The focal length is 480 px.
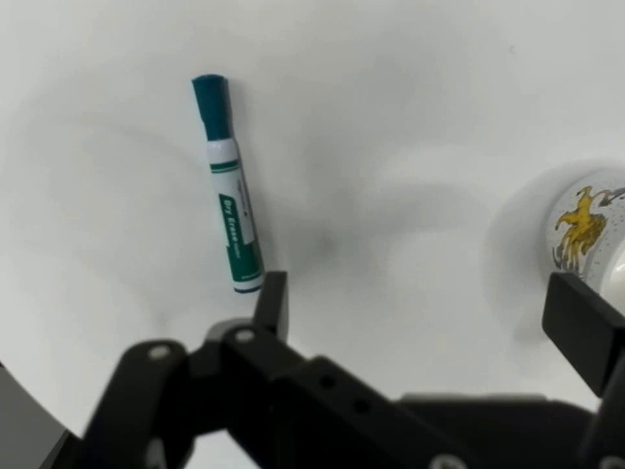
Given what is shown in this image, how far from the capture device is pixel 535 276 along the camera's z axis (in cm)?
31.0

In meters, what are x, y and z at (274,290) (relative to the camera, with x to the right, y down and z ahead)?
(-0.011, 0.017, 0.141)

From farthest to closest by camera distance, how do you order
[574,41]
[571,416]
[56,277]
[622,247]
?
[56,277], [574,41], [622,247], [571,416]

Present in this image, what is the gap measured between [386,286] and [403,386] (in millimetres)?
81

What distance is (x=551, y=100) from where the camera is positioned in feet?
0.899

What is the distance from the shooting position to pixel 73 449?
1.272 m

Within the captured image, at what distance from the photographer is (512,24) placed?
26.2 centimetres

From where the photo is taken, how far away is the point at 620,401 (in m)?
0.085

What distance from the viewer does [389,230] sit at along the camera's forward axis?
0.303 m

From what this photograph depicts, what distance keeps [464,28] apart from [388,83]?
5.0cm

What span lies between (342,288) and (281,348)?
0.687 feet

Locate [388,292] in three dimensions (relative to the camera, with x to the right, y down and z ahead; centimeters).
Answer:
(5.1, 3.9, 31.8)

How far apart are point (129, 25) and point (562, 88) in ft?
0.811

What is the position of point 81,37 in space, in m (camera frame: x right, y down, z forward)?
(-0.130, -0.111, 0.273)

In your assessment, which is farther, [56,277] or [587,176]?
[56,277]

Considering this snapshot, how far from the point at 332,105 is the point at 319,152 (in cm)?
2.9

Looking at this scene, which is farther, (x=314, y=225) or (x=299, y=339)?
(x=299, y=339)

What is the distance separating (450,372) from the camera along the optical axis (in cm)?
33.7

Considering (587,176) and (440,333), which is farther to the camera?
(440,333)

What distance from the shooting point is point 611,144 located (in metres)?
0.281

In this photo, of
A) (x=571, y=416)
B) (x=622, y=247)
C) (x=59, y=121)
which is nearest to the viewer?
(x=571, y=416)

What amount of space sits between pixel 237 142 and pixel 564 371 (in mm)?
275

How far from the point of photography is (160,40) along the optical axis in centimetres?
27.2
